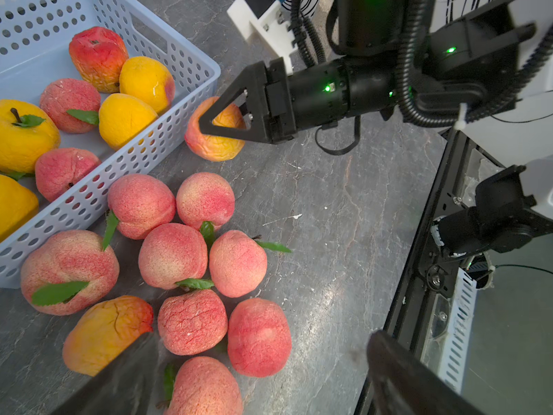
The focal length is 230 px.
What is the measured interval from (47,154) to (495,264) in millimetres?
709

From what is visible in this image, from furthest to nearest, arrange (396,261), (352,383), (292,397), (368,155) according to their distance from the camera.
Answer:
(368,155) > (396,261) > (352,383) > (292,397)

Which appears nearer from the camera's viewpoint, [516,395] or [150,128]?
[150,128]

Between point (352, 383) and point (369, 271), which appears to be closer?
point (352, 383)

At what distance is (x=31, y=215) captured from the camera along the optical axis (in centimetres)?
22.6

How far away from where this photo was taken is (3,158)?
21.8 cm

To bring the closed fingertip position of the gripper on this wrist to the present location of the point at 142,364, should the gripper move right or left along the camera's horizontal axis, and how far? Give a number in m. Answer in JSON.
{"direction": "left", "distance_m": 0.042}

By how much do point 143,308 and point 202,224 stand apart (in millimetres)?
100

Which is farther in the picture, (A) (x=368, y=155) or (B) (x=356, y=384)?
(A) (x=368, y=155)

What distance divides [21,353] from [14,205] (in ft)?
0.44

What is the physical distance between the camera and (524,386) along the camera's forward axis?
0.39m

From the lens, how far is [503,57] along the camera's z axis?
18.4 cm

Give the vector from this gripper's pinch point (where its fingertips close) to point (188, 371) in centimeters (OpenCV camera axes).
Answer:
(-7.6, 9.1, 11.4)

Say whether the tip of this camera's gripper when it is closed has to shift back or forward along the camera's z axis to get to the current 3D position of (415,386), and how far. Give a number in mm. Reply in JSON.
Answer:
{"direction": "back", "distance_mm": 25}

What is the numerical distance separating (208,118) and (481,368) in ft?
1.68

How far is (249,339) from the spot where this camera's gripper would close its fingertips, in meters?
0.15

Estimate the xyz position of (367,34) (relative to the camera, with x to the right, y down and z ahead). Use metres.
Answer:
(0.072, -0.128, 0.190)

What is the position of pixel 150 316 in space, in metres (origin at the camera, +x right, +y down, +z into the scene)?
(-0.129, 0.104, 0.229)

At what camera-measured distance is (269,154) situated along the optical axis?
0.39 m

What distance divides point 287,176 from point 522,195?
0.30 m

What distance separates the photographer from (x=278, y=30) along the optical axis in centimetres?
23.4

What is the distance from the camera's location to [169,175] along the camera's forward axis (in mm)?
322

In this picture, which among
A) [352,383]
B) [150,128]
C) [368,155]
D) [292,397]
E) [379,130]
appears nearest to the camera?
[150,128]

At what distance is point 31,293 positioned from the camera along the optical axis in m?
0.18

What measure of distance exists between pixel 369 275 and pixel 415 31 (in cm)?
29.2

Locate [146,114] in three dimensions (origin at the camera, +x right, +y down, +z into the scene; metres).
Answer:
(-0.158, -0.105, 0.272)

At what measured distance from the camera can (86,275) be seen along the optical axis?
201mm
